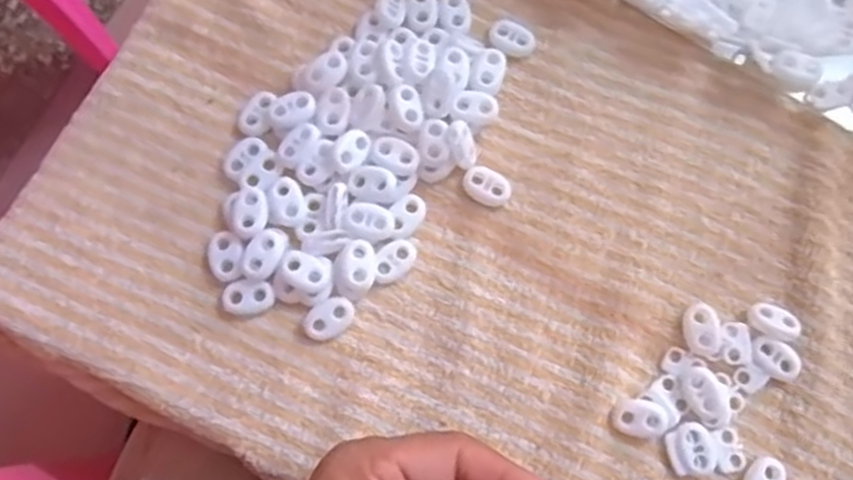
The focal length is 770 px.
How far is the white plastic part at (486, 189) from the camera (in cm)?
34.9
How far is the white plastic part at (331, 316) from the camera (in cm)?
33.1
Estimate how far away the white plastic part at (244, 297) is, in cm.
33.3
